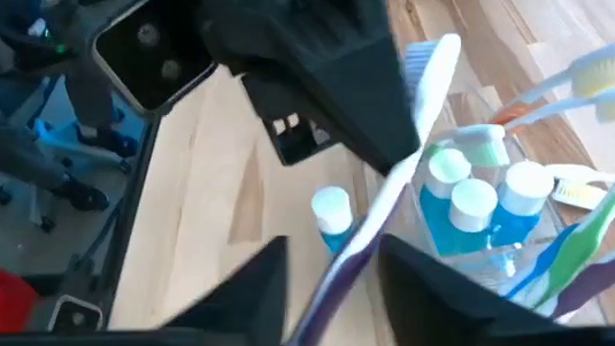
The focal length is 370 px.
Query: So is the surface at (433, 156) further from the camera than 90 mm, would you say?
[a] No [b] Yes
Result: [b] Yes
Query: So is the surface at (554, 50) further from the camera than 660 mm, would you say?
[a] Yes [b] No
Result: [b] No
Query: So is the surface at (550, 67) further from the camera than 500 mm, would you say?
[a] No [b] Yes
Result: [a] No
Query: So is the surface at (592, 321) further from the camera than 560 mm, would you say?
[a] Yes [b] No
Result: [b] No
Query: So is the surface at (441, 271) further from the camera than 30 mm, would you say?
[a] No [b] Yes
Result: [b] Yes
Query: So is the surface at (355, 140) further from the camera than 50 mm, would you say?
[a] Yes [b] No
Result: [a] Yes
